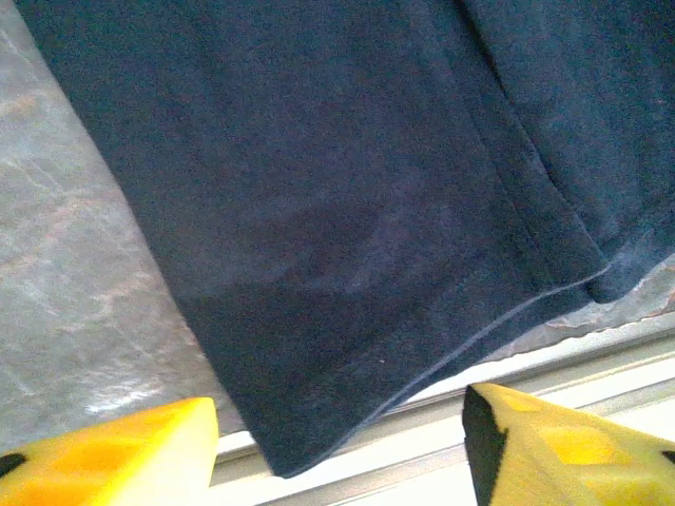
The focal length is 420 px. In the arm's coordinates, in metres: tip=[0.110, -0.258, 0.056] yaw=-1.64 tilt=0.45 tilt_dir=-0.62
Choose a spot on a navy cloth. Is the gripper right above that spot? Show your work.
Navy cloth: at (373, 189)
Going straight down, the gripper lands at: (306, 351)
Gap right in the picture ~ 0.025 m
Gap up in the picture ~ 0.053 m
Picture right, in the arm's axes = (cos(yaw), sin(yaw)) = (cos(-1.64), sin(-1.64)) = (-0.069, -0.998)
Picture up, in the arm's axes = (-sin(yaw), cos(yaw)) = (0.998, -0.069)
Move = gap right * picture right + gap up * picture up = 0.025 * (-0.069, -0.998) + 0.053 * (0.998, -0.069) = (0.051, -0.029) m
Target = tip + move = (0.110, -0.258) + (0.051, -0.029) = (0.161, -0.287) m
Distance to move = sqrt(0.051**2 + (-0.029)**2) = 0.059 m
Lined up (within 0.02 m)? 0.059 >= 0.02, so no
